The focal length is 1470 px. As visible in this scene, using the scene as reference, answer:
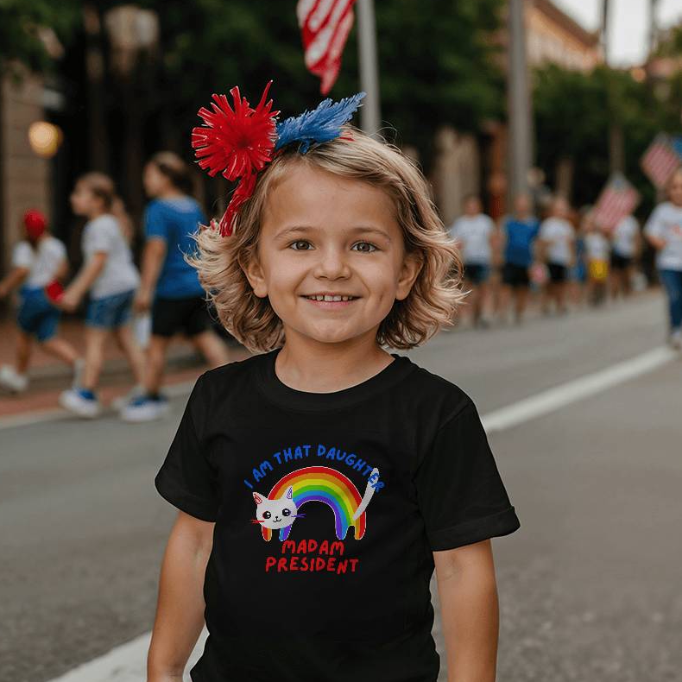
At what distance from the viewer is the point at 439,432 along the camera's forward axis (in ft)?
6.70

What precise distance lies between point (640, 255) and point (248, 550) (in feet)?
146

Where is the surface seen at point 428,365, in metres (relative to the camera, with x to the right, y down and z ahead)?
(0.82, 0.23, 13.85)

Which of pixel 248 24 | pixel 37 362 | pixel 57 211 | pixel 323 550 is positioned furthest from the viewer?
pixel 57 211

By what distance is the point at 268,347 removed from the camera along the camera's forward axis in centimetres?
239

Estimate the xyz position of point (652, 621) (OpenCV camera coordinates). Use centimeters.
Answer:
(94, 85, 444)

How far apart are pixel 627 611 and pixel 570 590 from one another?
0.99 feet

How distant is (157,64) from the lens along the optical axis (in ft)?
72.9

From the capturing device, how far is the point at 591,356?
1476 centimetres

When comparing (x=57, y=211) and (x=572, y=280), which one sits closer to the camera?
(x=57, y=211)

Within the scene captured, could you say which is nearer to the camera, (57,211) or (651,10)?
(57,211)

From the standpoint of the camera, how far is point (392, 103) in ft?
85.1

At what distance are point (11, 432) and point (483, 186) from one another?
42.4 m

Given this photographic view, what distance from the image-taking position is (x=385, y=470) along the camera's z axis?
79.9 inches

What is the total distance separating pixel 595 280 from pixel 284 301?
1093 inches

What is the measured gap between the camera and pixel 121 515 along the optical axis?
6.28 metres

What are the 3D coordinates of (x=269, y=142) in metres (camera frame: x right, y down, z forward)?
(-0.10, -0.29, 2.13)

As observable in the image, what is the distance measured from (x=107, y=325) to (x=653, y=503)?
17.1 ft

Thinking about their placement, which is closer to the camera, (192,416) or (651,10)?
(192,416)

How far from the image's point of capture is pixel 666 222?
14.5 metres

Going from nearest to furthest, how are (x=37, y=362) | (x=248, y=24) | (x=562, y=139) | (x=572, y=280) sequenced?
(x=37, y=362) < (x=248, y=24) < (x=572, y=280) < (x=562, y=139)

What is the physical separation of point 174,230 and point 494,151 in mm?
42531

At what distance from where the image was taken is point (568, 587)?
4.85 m
